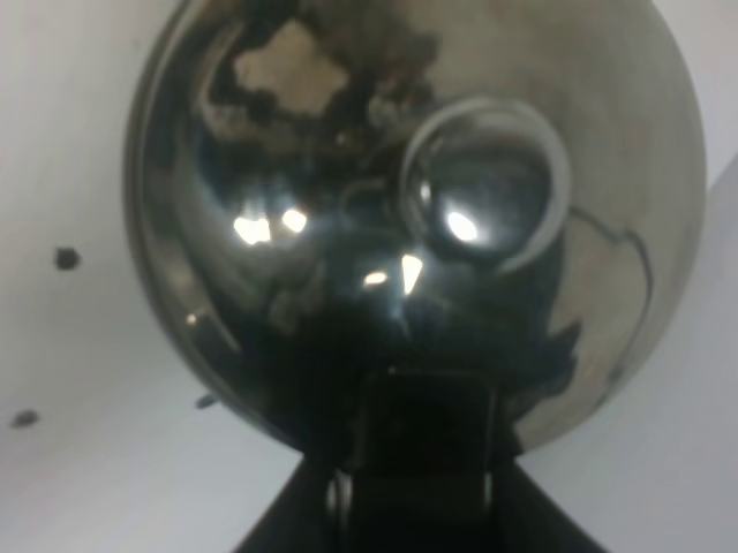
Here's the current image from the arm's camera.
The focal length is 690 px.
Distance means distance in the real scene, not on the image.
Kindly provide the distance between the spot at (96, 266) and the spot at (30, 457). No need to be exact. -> Estimated: 82 millimeters.
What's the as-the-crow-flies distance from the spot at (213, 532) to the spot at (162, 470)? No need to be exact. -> Looks like 71 millimeters.
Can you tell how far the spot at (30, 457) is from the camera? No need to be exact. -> 245 millimeters.
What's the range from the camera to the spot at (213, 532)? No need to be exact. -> Roughly 345 millimeters.
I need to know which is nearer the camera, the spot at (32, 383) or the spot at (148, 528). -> The spot at (32, 383).
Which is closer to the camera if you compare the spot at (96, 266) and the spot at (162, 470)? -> The nearer one is the spot at (96, 266).
